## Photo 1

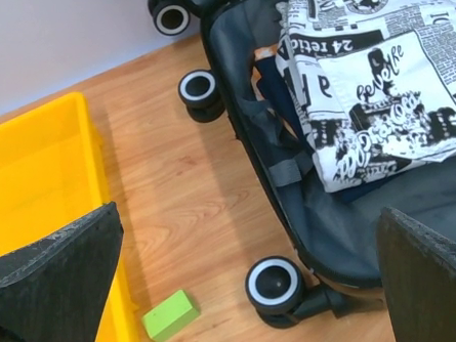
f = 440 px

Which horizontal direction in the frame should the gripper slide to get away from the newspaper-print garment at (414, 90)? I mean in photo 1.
left

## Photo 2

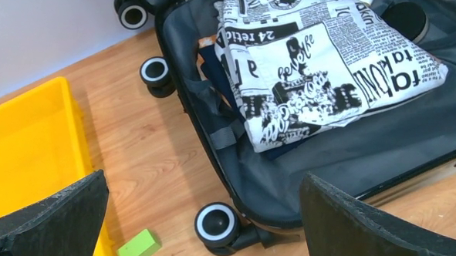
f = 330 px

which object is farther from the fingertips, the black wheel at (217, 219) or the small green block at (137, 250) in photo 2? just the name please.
small green block

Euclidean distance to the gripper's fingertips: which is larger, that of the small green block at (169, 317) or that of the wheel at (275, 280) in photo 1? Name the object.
small green block

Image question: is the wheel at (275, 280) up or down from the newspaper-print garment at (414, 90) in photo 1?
down

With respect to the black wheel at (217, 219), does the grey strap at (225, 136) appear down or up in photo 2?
up

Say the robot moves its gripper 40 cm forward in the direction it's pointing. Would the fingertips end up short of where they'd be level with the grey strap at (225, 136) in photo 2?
no

